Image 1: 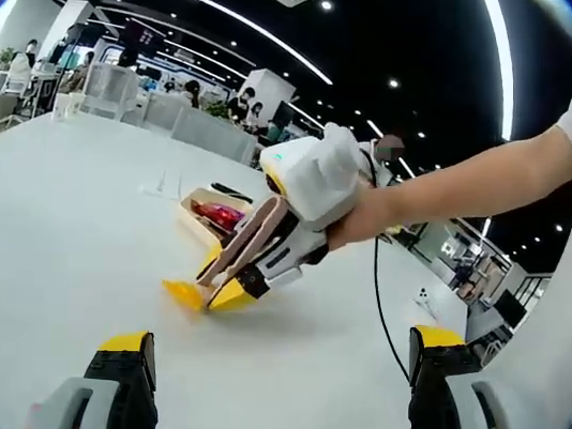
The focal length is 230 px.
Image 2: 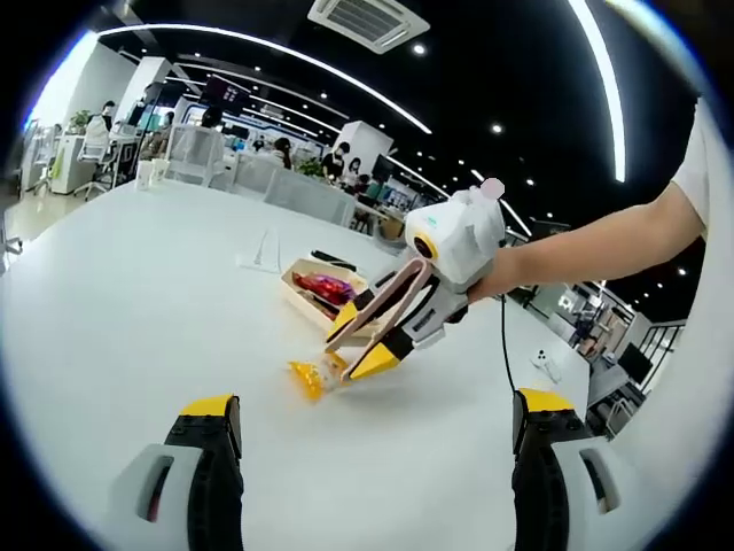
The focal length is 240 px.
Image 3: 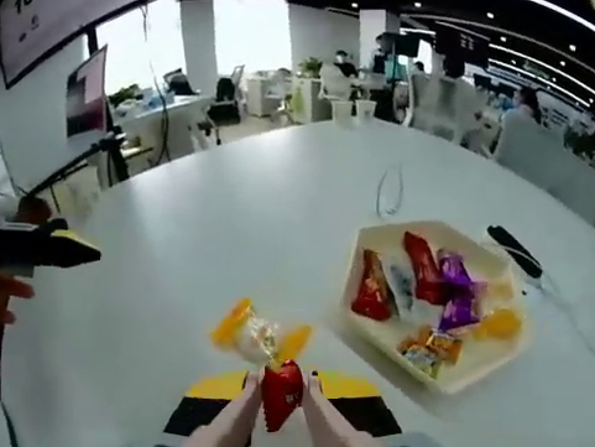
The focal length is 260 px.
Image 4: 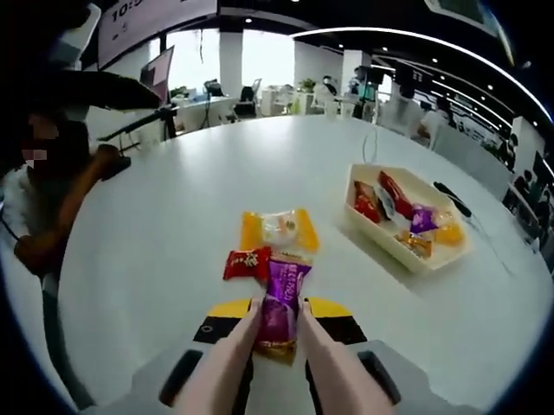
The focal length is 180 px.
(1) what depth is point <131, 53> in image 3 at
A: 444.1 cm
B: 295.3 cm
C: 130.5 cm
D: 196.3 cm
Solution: B: 295.3 cm
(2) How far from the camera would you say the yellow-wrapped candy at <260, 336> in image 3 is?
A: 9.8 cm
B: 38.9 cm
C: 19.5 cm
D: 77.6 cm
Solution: C: 19.5 cm
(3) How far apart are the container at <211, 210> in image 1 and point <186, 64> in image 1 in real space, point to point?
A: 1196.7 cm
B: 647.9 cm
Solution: B: 647.9 cm
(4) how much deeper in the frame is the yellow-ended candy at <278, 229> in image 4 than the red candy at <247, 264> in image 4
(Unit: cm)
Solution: 2.6 cm
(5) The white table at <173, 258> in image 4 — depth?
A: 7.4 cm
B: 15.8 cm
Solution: B: 15.8 cm
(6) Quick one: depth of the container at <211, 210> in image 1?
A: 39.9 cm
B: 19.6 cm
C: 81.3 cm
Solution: A: 39.9 cm
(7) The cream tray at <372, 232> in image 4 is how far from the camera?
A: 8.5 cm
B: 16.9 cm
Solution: B: 16.9 cm
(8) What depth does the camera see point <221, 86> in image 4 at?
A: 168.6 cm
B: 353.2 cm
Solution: B: 353.2 cm
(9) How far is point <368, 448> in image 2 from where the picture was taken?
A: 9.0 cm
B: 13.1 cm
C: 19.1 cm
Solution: C: 19.1 cm
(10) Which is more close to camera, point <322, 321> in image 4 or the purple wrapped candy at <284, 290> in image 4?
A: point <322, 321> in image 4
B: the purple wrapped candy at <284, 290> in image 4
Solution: A: point <322, 321> in image 4
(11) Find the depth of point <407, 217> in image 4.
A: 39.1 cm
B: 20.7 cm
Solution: B: 20.7 cm
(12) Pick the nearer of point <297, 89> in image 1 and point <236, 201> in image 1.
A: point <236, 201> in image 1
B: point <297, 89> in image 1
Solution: A: point <236, 201> in image 1
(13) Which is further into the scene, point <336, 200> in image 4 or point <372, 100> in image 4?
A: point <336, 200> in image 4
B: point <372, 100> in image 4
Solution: B: point <372, 100> in image 4
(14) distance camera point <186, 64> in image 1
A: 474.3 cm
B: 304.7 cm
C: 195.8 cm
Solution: A: 474.3 cm
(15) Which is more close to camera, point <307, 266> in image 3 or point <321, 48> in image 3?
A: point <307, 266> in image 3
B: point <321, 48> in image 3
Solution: A: point <307, 266> in image 3
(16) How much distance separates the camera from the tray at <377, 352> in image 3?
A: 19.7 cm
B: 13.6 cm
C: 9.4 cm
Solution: A: 19.7 cm
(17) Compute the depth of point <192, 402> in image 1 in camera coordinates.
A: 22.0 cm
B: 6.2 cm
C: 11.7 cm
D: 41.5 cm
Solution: C: 11.7 cm
